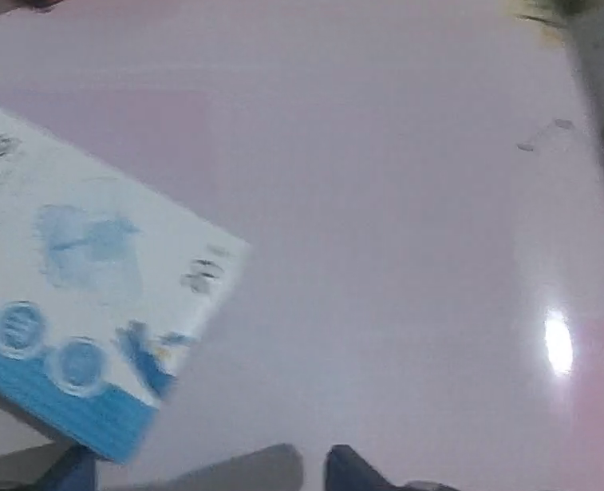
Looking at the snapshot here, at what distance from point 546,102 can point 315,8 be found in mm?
95

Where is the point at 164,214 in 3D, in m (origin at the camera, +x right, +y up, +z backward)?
(-0.035, 0.008, -0.150)

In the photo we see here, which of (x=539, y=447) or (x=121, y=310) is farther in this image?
(x=539, y=447)

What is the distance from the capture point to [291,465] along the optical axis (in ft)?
0.526

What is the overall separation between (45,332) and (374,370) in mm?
94

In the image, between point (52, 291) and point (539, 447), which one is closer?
point (52, 291)

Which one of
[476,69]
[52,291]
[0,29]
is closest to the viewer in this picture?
[52,291]

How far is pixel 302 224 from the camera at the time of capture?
0.181 meters

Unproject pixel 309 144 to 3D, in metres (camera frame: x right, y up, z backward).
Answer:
(0.003, 0.032, -0.190)

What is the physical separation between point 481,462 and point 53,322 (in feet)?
0.436

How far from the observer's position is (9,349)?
0.422 feet

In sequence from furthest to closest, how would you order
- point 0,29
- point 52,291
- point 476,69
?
1. point 476,69
2. point 0,29
3. point 52,291

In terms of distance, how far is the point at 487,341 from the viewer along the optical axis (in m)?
0.185

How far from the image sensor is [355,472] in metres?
0.124

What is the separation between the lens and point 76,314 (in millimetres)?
135

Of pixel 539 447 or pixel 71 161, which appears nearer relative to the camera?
pixel 71 161

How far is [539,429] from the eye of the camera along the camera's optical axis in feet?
0.596

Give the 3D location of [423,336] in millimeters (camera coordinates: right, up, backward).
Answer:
(37, -27, -180)

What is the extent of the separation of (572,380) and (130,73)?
7.05 inches

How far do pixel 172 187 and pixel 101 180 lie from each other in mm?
30

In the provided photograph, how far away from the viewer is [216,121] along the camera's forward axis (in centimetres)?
18.5

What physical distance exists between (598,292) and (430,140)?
0.082 meters

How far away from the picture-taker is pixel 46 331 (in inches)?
5.20
